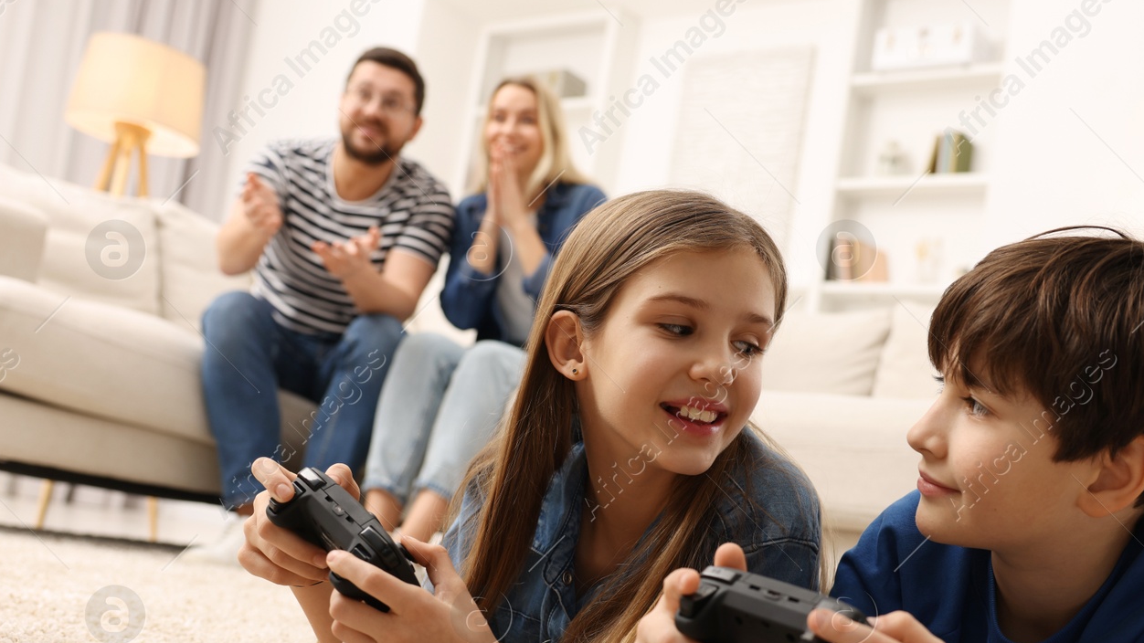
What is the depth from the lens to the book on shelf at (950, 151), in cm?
346.7
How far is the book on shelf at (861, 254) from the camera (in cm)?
363.3
